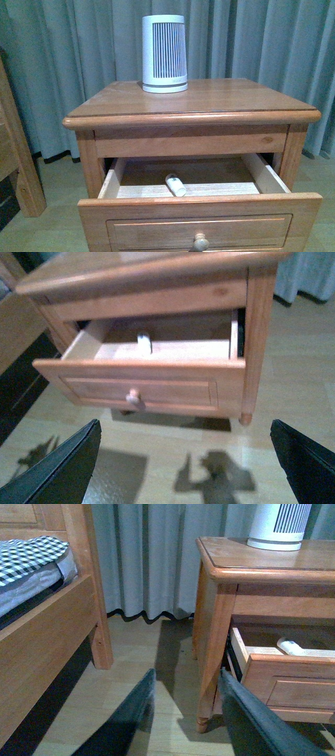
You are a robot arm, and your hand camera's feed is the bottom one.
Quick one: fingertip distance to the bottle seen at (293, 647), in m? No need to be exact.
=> Around 0.38 m, I'd say.
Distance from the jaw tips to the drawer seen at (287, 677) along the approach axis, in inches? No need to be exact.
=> 6 in or so.
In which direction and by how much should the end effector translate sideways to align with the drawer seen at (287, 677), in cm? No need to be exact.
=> My estimate is 18 cm to the right.
